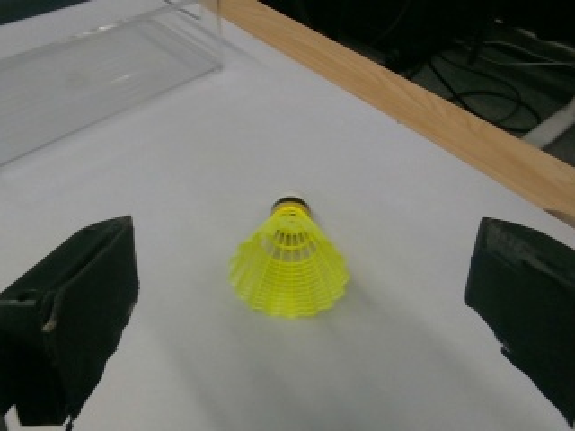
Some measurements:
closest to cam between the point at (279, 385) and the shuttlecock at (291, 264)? point at (279, 385)
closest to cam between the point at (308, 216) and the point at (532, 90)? point at (308, 216)
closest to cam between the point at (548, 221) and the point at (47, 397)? point at (47, 397)
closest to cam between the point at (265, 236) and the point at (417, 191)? point at (265, 236)
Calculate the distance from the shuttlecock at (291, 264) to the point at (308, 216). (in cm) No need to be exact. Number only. 3
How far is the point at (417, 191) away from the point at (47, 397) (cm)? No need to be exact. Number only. 28
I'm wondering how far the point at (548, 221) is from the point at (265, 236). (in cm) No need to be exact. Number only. 21
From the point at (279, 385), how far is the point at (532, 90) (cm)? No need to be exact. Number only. 184
